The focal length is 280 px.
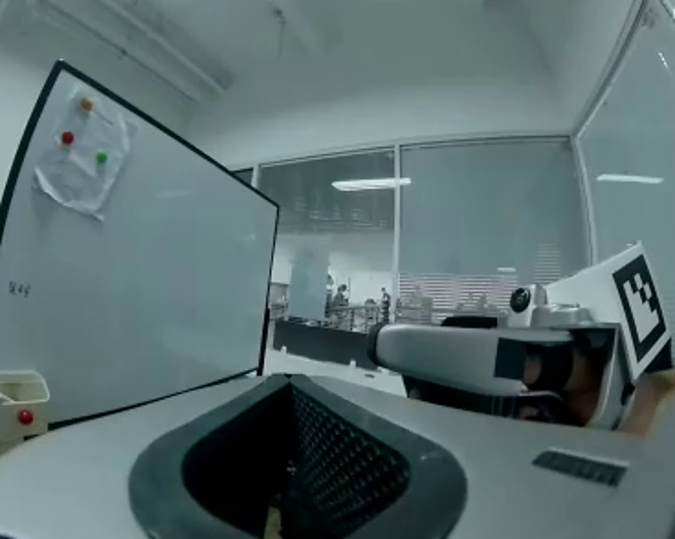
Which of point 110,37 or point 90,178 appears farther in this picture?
point 110,37

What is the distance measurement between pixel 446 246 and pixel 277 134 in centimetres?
175.6

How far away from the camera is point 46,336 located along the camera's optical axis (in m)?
0.428

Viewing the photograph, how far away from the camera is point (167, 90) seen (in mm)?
2463

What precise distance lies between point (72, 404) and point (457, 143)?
245.9 cm

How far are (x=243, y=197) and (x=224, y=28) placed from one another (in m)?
2.277

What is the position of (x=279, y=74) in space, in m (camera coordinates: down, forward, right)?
(-2.033, 2.419, -0.539)

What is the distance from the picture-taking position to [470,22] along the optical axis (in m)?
1.860

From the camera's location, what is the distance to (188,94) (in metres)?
2.523

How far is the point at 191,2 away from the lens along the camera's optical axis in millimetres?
1604

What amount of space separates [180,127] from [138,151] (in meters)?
2.827

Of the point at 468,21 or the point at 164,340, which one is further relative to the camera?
the point at 468,21

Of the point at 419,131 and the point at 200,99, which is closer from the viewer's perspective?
the point at 419,131

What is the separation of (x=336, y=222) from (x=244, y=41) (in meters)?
2.169

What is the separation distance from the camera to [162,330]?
785 millimetres

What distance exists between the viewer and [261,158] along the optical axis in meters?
2.370

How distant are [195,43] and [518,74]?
3.064 meters

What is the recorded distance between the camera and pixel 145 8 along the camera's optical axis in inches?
59.72

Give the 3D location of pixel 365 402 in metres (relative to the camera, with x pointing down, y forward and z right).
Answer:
(0.046, 0.094, 0.011)

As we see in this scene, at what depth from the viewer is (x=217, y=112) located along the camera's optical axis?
263.6 cm

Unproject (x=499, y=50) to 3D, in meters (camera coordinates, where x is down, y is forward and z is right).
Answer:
(-1.742, 1.791, 1.433)

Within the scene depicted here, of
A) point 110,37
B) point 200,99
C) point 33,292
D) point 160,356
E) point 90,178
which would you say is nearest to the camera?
point 33,292

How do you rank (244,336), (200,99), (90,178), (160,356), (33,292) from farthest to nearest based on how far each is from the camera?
(200,99)
(244,336)
(160,356)
(90,178)
(33,292)
